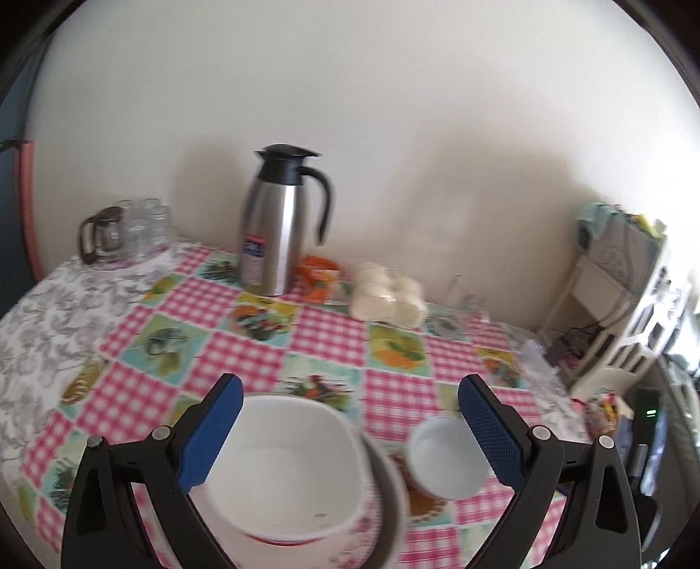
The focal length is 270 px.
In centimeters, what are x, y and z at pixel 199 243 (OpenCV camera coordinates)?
(-37.9, -14.6, 59.7)

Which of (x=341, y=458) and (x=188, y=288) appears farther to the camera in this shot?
(x=188, y=288)

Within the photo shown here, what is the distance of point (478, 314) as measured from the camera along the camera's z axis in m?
0.49

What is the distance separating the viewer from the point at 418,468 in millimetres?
266

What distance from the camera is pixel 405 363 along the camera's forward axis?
447mm

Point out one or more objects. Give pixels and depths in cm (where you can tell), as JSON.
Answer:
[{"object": "cream wall", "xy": [394, 110], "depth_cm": 45.3}, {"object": "table", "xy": [333, 337], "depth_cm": 45.5}, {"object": "squarish bowl", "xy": [280, 464]}]

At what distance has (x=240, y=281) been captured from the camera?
500mm

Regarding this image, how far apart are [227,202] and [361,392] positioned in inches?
20.64

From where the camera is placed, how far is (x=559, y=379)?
0.51 meters

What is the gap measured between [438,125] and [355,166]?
20.9 centimetres

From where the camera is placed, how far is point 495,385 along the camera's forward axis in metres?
0.45

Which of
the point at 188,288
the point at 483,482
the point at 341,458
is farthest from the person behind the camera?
the point at 188,288

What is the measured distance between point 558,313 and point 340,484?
2.711 feet

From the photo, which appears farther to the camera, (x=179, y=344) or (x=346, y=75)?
(x=346, y=75)

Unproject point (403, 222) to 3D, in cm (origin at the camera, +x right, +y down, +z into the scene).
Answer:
(12.5, -18.0, 59.0)

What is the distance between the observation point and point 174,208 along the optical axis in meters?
0.58

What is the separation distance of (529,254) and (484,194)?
0.22 m

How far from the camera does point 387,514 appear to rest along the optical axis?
0.19m
